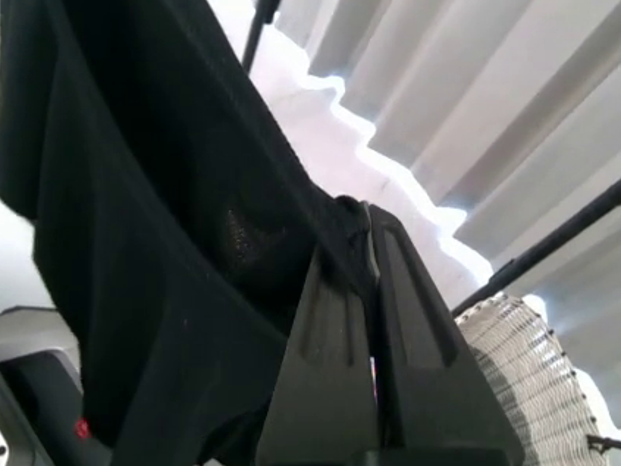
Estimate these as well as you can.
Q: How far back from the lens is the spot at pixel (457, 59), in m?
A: 1.231 metres.
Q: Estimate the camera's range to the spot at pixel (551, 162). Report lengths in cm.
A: 115.1 centimetres.
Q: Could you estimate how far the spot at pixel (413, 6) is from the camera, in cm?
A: 127.1 centimetres.
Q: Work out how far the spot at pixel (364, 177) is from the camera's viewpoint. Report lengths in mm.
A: 1466 millimetres.
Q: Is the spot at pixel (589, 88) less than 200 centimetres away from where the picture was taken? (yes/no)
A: Yes.
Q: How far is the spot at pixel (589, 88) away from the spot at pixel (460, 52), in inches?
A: 13.1 inches.
